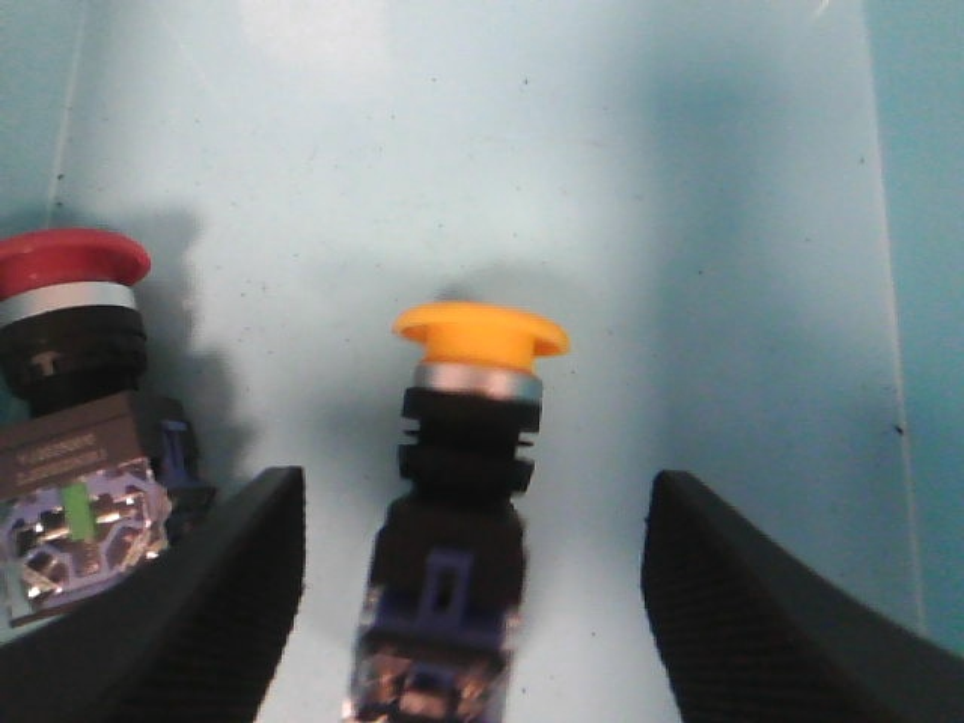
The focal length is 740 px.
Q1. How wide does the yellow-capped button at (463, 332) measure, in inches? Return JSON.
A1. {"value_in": 0.5}

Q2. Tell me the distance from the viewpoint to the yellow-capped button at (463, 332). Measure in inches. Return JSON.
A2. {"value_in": 6.1}

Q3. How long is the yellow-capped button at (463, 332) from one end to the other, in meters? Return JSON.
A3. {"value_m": 0.039}

